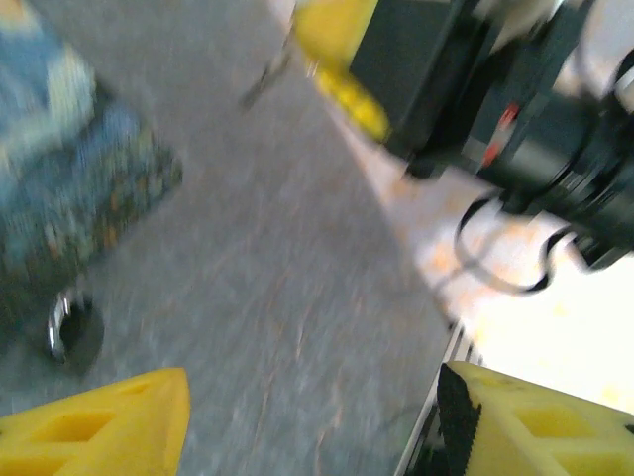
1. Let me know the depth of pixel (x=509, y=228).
591 millimetres or so.
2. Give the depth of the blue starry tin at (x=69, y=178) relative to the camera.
Close to 156 millimetres.
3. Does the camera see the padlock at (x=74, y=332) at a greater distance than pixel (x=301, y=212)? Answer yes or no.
no
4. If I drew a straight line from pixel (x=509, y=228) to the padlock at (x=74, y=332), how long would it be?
580 millimetres or so.
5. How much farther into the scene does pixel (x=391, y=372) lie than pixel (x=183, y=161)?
Something like 99 millimetres.
